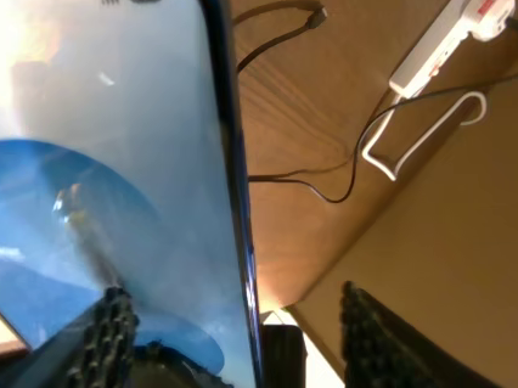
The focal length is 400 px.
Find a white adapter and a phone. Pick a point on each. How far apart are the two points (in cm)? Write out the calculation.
White adapter: at (476, 12), depth ≈ 44.0 cm
Phone: at (46, 127), depth ≈ 6.6 cm
Difference across the image ≈ 34.3 cm
Depth difference = 44.0 − 6.6 = 37.4 cm
Straight-line distance = √(difference across the image² + depth difference²) = √(34.3² + 37.4²) = 50.7 cm
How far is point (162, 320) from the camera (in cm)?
10.3
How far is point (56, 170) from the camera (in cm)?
7.2
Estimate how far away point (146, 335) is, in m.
0.112
